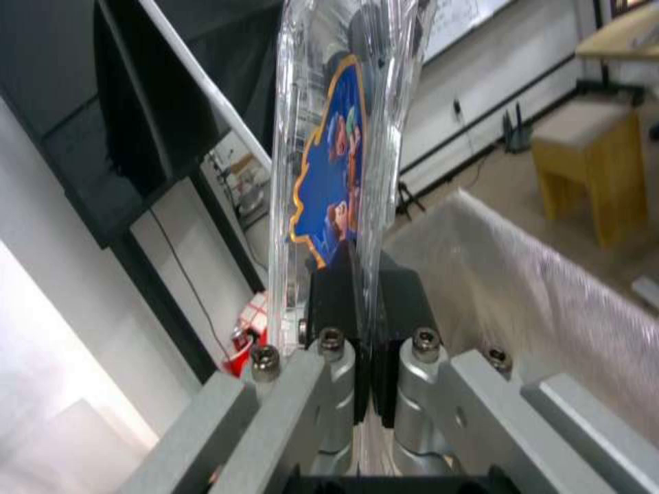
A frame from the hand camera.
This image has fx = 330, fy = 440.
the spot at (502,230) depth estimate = 261 millimetres
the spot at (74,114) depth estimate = 720 millimetres
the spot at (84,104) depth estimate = 738 millimetres
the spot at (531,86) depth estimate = 2465 millimetres
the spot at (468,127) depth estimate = 2549 millimetres
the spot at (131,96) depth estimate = 824 millimetres
